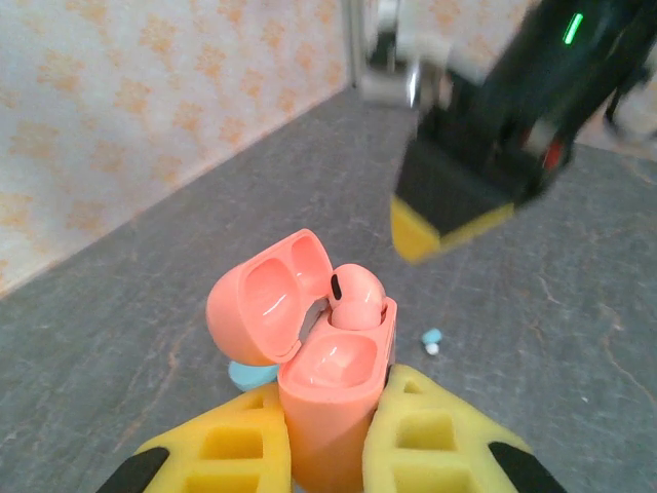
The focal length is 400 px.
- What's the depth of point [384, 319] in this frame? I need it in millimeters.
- Looks like 105 millimeters.
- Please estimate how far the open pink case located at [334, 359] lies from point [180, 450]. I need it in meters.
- Around 0.037 meters, point to point.
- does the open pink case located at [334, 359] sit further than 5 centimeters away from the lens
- yes
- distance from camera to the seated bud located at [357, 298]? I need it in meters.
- It's roughly 0.104 meters from the lens.
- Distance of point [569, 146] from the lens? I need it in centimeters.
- Estimated at 18.3 centimeters.
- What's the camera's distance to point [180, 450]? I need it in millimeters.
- 63 millimeters or so.
